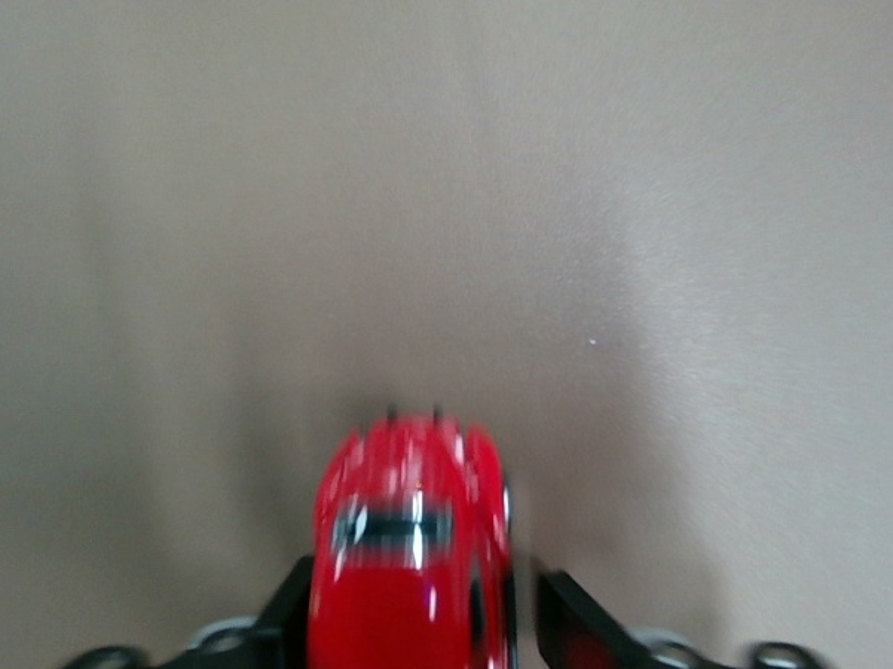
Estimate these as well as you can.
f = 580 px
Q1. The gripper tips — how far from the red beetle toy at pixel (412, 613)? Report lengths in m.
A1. 0.058 metres

